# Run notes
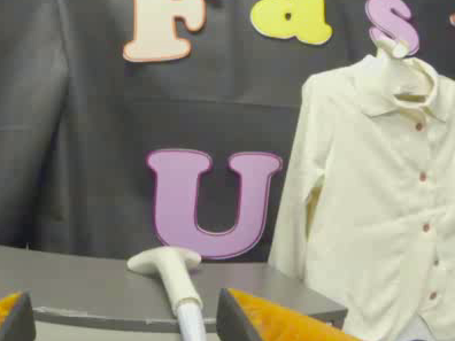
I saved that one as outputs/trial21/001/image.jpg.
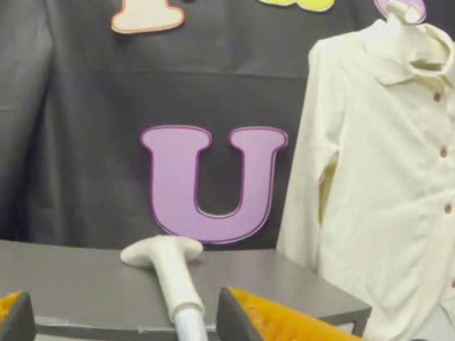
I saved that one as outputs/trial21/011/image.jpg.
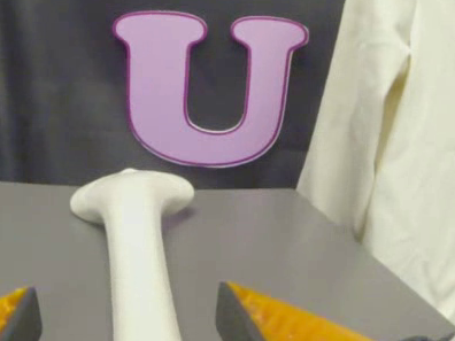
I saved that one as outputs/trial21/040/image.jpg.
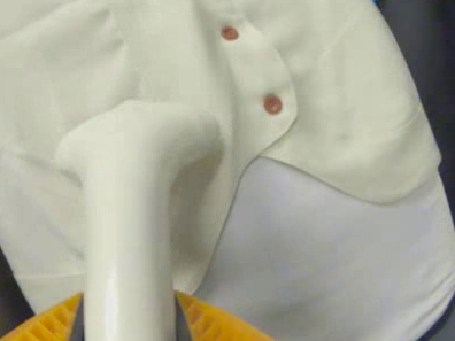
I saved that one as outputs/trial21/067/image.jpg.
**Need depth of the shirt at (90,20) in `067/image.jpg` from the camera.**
27.7 centimeters

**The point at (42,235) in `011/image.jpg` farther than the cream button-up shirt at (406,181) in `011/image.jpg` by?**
17.0 centimeters

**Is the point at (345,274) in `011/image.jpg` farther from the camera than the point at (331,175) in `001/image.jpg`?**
no

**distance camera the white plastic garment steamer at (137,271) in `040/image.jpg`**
20.1 centimeters

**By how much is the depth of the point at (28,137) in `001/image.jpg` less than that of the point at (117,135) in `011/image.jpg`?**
11.7 centimeters

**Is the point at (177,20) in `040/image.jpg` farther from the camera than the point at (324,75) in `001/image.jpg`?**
no

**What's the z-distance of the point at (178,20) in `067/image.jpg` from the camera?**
28.1 centimeters

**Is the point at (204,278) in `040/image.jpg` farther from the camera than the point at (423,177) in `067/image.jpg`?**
no

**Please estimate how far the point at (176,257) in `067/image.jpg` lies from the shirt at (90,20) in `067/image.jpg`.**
23.6 centimeters

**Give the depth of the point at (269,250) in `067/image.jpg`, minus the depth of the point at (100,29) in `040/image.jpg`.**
-24.8 centimeters

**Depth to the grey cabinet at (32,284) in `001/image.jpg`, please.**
40.9 centimeters

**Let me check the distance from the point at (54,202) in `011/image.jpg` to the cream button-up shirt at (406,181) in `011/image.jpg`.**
64.3 centimeters

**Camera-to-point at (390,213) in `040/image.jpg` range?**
31.3 centimeters

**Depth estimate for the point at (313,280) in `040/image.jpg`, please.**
26.2 centimeters

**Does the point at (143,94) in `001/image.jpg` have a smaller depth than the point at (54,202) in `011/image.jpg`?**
no

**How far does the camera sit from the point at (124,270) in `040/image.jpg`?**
20.2 centimeters

